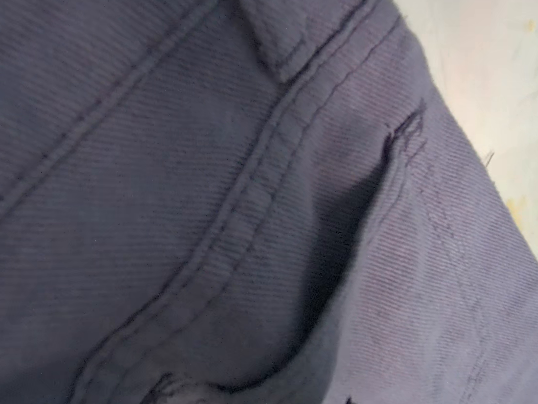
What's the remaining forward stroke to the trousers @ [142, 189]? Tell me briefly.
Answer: Measured along the approach axis, the fingertips are short of the trousers @ [142, 189] by 0.010 m.
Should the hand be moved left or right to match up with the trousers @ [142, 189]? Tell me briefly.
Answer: With respect to the fingers, the trousers @ [142, 189] is located on the left.
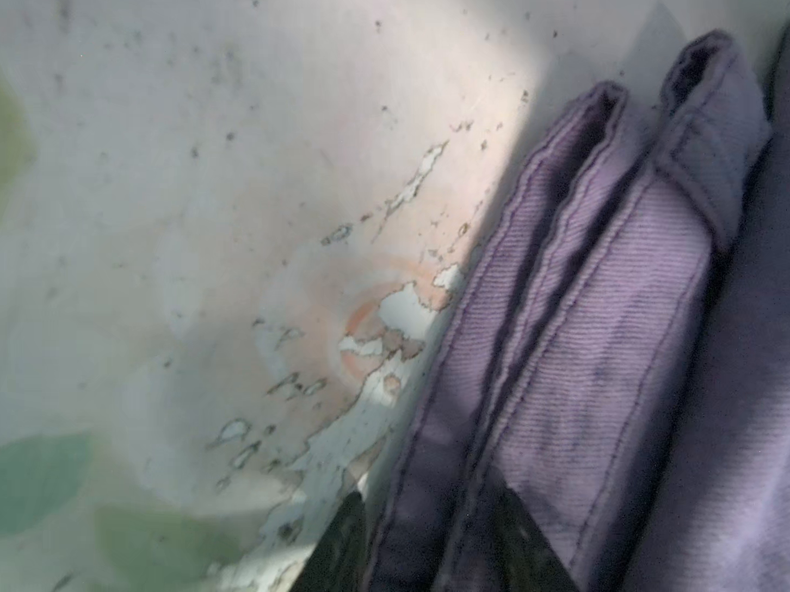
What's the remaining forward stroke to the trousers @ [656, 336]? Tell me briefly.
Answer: Measured along the approach axis, the fingertips are short of the trousers @ [656, 336] by 0.020 m.
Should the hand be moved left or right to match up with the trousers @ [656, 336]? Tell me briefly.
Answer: With respect to the fingers, the trousers @ [656, 336] is located on the right.
